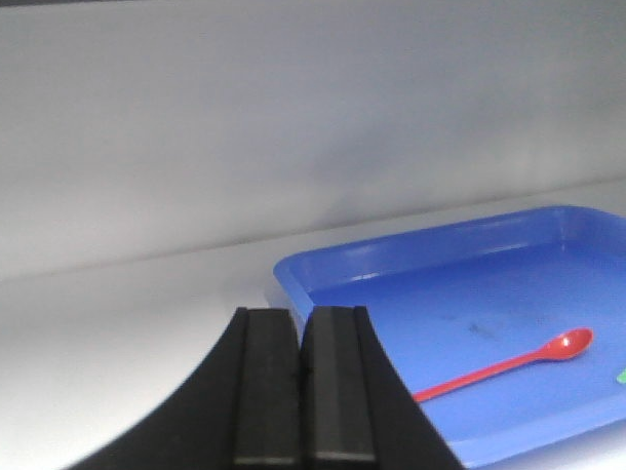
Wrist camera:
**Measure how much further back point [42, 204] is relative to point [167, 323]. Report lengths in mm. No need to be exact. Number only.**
96

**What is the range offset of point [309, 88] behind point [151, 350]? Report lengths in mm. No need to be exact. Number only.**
179

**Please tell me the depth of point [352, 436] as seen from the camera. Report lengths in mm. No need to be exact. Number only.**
72

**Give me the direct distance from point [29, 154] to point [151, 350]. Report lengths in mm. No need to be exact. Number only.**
259

